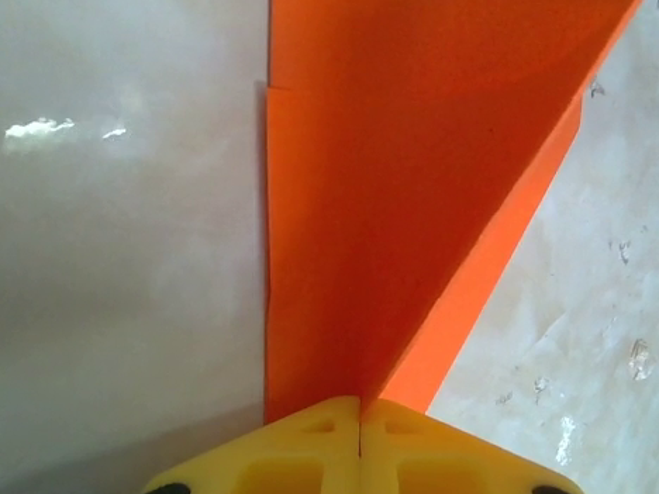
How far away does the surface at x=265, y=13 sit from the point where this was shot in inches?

3.1

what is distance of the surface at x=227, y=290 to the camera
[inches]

3.2

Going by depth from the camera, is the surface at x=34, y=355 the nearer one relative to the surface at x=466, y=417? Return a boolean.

true

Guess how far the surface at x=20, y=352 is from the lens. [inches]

2.6

